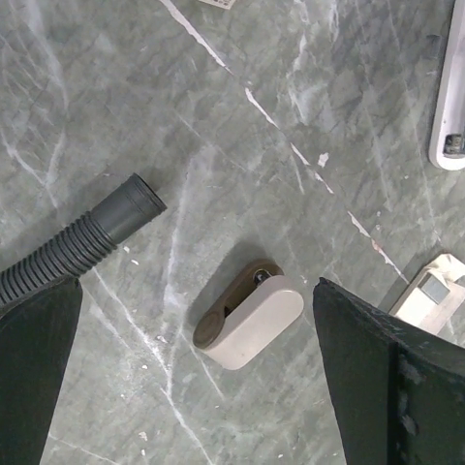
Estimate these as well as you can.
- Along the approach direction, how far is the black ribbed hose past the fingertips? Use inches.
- 1.8 in
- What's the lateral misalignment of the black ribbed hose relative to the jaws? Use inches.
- Left by 2.2 in
